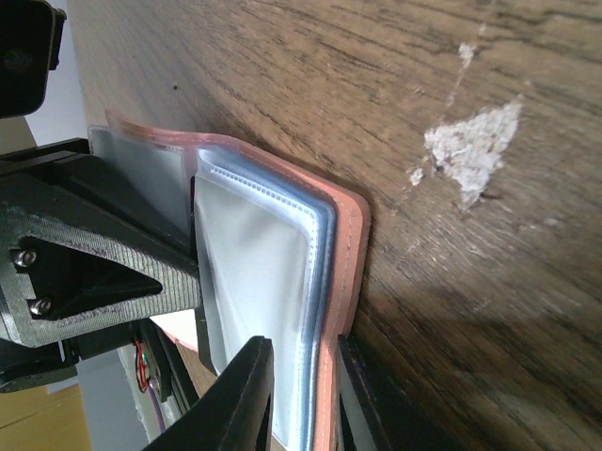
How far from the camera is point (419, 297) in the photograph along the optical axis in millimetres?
75

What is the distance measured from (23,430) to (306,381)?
386.9 cm

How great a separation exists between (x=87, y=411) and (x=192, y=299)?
370.6 cm

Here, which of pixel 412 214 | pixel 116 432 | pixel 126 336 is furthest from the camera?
pixel 116 432

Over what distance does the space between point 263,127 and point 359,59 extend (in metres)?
0.04

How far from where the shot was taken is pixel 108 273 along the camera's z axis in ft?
0.50

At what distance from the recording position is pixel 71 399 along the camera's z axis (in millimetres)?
3077

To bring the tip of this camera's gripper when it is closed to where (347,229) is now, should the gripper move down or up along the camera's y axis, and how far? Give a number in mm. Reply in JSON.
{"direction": "up", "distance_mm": 33}

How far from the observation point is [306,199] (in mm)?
86

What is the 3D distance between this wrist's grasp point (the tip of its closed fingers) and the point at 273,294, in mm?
19

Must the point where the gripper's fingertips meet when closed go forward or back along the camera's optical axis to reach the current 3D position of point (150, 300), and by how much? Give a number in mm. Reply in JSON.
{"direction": "forward", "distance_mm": 38}

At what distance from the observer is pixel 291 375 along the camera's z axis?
10.4 cm

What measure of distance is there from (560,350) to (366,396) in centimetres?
3.2

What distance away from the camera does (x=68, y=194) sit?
0.13m

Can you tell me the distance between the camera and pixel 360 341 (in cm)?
9.4

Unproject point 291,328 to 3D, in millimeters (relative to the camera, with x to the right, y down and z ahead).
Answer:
(-2, 28, 98)

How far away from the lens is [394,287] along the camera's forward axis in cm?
8.0

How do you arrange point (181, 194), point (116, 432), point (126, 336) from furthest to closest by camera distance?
point (116, 432), point (126, 336), point (181, 194)

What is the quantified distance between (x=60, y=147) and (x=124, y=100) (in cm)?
11.5

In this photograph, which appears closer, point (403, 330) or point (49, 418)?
point (403, 330)

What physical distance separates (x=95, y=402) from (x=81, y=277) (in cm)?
368.3

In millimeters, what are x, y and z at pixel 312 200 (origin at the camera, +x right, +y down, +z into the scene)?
(3, -6, 85)

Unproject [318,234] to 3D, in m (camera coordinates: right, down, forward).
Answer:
(0.004, 0.002, 0.083)

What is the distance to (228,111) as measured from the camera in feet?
0.43

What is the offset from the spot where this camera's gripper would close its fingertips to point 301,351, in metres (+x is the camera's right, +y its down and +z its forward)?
(-0.001, -0.001, 0.001)

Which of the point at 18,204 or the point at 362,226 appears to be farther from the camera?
the point at 18,204

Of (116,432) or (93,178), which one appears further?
(116,432)
